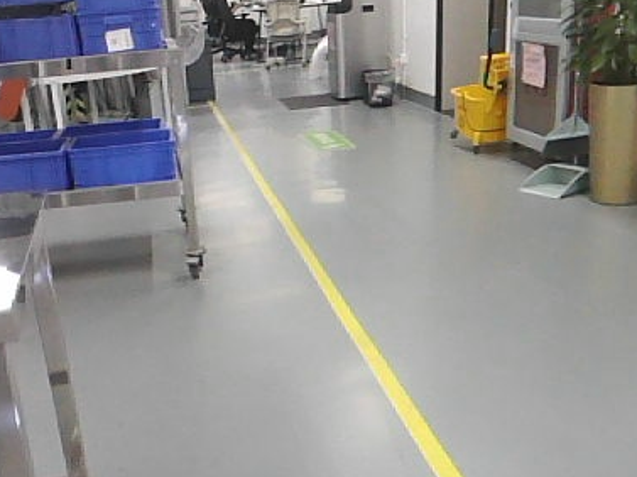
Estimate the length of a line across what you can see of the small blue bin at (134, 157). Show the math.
True size ~ 39.7 cm
Endpoints: (71, 164), (174, 153)
Size in the image = sqrt((174 - 71)**2 + (164 - 153)**2) = 104 px
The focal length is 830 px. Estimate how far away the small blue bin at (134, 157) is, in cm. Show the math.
Distance = focal length * true size / size in the image = 830 * 39.7 / 104 = 316.8 cm
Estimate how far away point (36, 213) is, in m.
1.281
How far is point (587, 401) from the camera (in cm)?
214.2
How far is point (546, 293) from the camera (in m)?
2.847
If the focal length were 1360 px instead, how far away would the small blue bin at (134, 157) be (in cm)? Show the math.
Distance = focal length * true size / size in the image = 1360 * 39.7 / 104 = 519.2 cm
